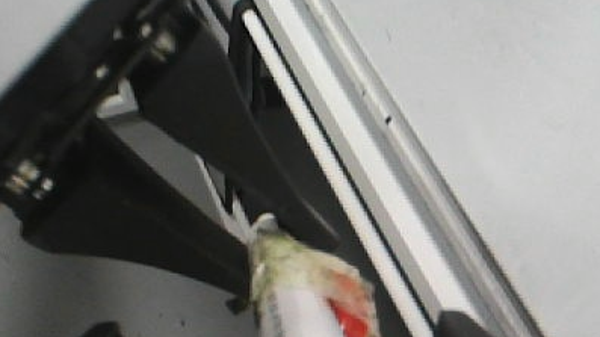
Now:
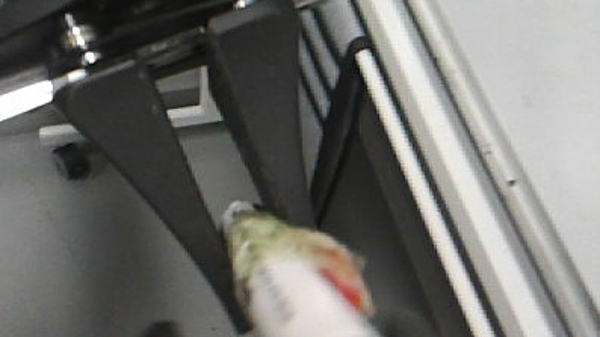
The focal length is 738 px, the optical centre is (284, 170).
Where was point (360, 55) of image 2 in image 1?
[246, 17]
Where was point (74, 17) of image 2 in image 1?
moved
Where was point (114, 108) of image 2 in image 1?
moved
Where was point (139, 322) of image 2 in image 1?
[83, 320]
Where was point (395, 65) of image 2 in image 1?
[272, 19]
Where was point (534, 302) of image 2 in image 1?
[427, 237]
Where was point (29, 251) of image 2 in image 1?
out of view
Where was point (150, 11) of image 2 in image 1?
moved
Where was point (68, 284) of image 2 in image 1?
[4, 292]
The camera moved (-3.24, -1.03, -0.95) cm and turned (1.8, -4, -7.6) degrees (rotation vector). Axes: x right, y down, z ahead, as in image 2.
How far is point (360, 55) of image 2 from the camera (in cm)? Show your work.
Match in image 1: (246, 17)
Lens distortion: small
With the camera's turn undone = (246, 17) rotated by (-1.8, 4, 7.6) degrees = (316, 41)
Disparity in x = 316 - 360 = -44 px
Pixels from centre = 316 - 284 = 32 px
Depth = (focal length × move right - pixels from centre × move ahead) / disparity = (738 × (-3.24) - 32 × (-0.95)) / (-44) = (-2391.12 - (-30.4)) / (-44) = -2360.72 / (-44) = 53.7 cm
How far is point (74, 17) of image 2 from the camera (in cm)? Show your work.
Match in image 1: it moved, so can't triangulate
Depth by eye ≈ 17.8 cm
